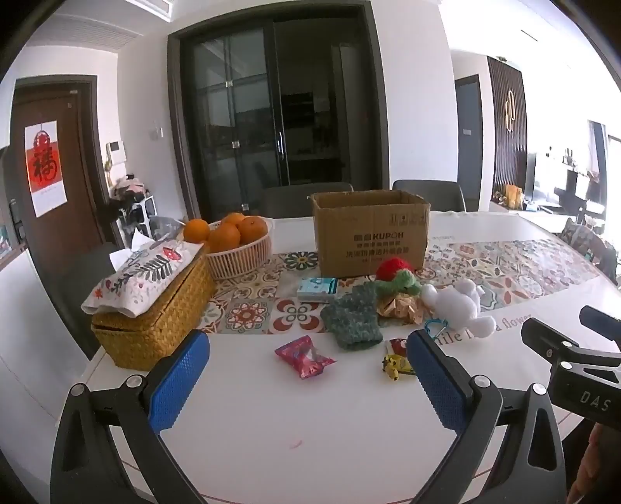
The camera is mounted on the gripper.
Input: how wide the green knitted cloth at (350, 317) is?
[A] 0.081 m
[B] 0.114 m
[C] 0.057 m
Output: A
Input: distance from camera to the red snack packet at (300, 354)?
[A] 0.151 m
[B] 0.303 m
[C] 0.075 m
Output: B
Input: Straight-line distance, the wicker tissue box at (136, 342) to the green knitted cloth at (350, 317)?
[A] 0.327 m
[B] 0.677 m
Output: A
